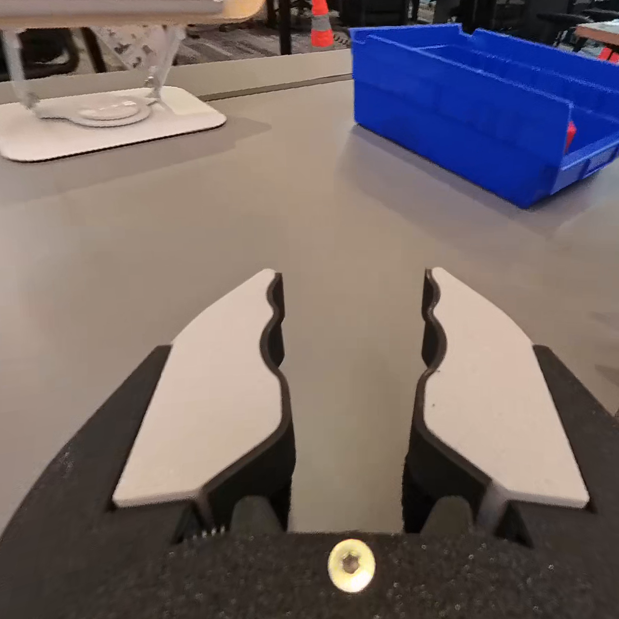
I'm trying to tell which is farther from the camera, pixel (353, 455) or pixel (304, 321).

pixel (304, 321)

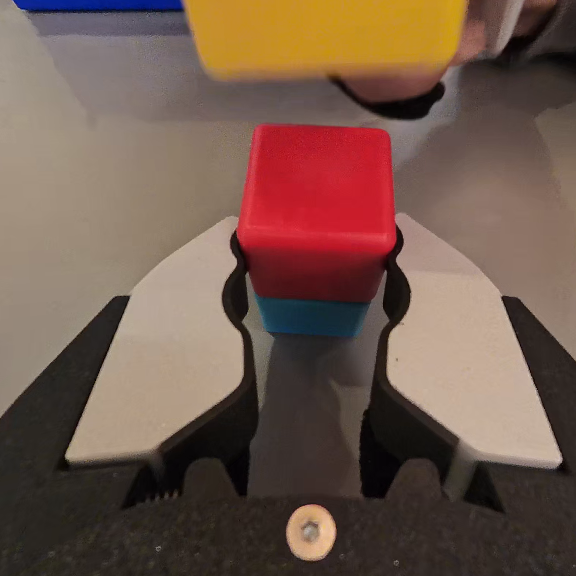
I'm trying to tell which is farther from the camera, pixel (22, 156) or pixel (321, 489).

pixel (22, 156)

